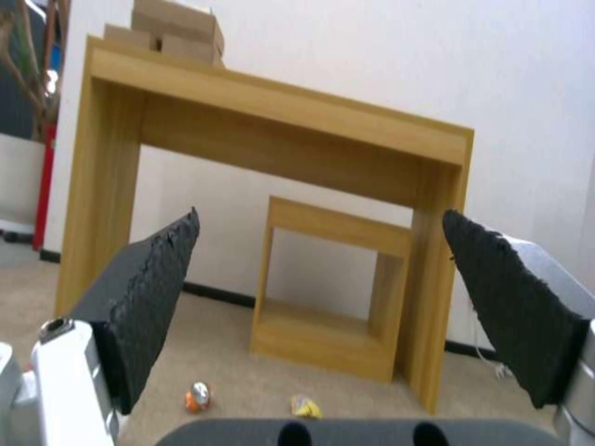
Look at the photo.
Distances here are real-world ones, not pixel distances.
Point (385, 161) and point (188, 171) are 1.1m apart.
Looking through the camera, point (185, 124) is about 1.4m away.
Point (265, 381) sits 1.0m from the camera.
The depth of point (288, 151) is 1.4m.
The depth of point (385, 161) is 1.4m.
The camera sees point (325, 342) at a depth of 1.2m.
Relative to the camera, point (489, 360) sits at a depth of 1.7m.
